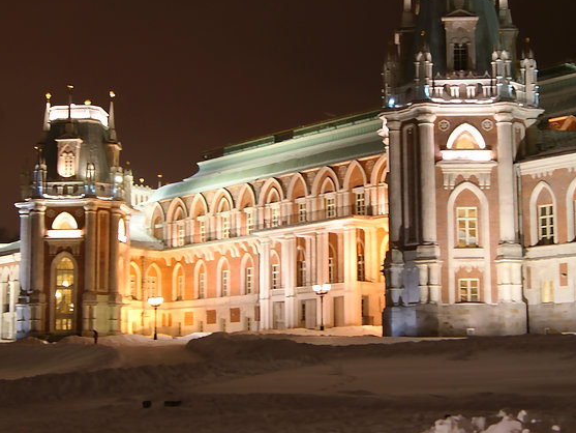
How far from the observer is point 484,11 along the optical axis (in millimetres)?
53762

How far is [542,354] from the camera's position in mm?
33035

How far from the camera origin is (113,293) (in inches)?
3059

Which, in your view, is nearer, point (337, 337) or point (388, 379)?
point (388, 379)

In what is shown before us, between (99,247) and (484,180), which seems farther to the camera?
(99,247)

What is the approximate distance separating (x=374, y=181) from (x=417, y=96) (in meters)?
14.7

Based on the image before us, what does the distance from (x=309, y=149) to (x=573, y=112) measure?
22787 mm

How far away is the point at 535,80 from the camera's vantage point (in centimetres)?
5354

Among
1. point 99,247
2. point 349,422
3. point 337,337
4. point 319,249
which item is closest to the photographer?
point 349,422

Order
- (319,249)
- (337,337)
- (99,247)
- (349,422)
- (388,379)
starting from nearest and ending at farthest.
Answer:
(349,422) → (388,379) → (337,337) → (319,249) → (99,247)

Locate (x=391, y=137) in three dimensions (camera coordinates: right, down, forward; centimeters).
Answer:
(581, -443, 5345)

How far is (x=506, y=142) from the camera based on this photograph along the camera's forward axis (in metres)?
51.1

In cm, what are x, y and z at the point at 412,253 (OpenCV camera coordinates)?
(661, 195, 5058)

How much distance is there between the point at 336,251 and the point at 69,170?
26.3m

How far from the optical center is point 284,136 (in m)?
78.5

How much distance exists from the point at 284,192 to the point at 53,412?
51.9 meters

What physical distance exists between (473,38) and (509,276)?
1334cm

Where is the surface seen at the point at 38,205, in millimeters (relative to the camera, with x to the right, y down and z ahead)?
(-20180, -870, 78774)

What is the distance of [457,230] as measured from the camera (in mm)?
51250

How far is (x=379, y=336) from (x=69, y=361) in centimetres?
1656

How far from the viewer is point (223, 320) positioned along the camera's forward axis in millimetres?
76583

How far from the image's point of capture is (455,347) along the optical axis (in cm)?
3635
